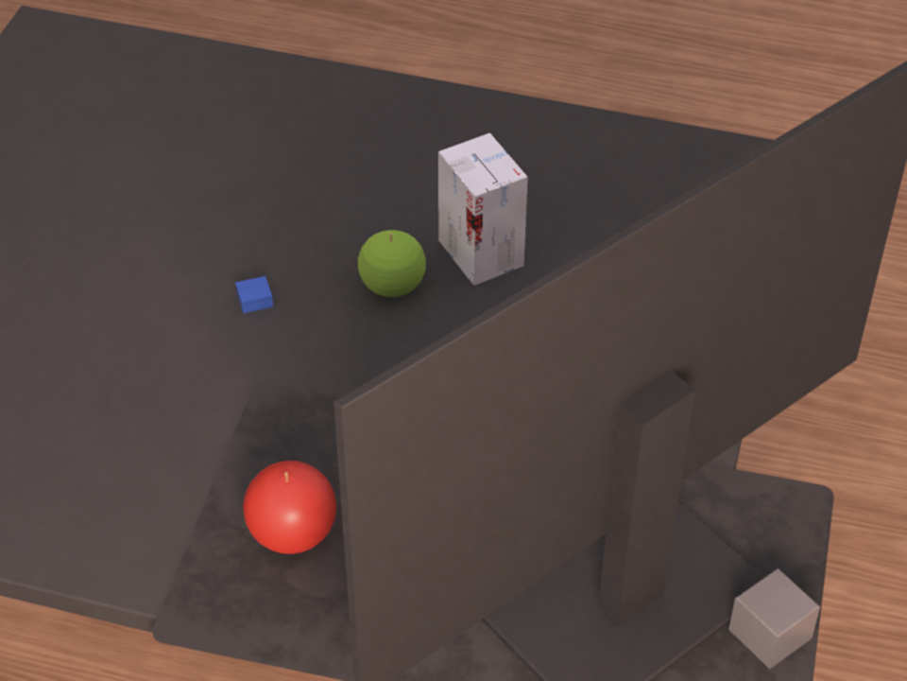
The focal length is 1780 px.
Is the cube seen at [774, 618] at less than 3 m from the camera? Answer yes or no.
yes
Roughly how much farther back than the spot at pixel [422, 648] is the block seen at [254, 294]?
The block seen at [254, 294] sits 0.42 m further back.
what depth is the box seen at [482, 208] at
Looks like 1.75 m.
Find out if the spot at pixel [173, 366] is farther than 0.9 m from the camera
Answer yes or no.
yes
